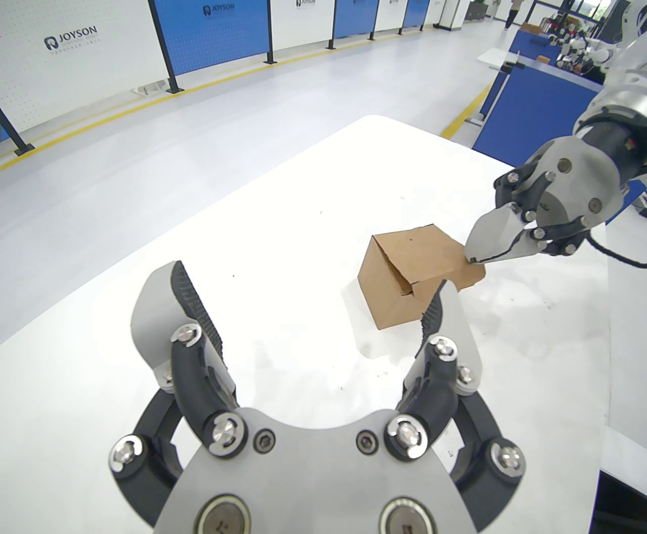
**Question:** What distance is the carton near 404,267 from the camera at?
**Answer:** 0.232 m

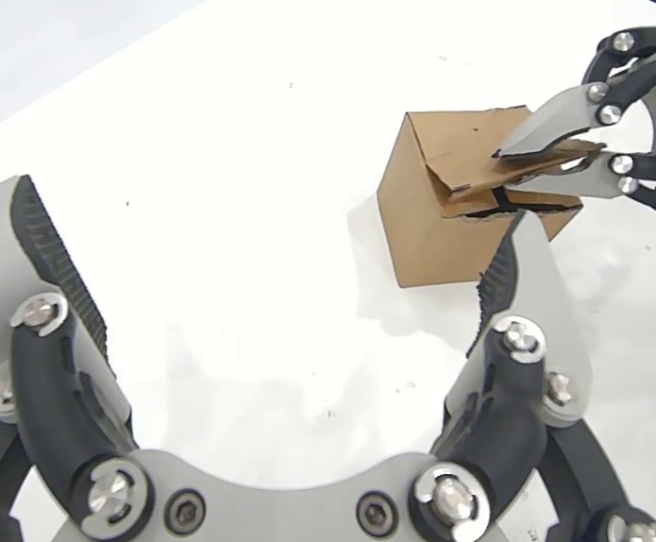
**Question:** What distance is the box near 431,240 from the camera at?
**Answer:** 0.259 m

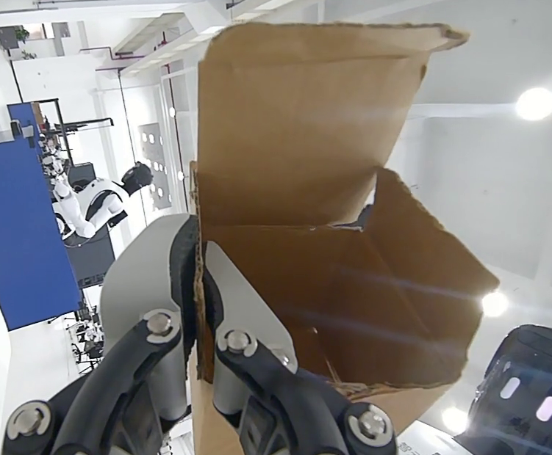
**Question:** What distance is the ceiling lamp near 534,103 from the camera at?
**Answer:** 3.842 m

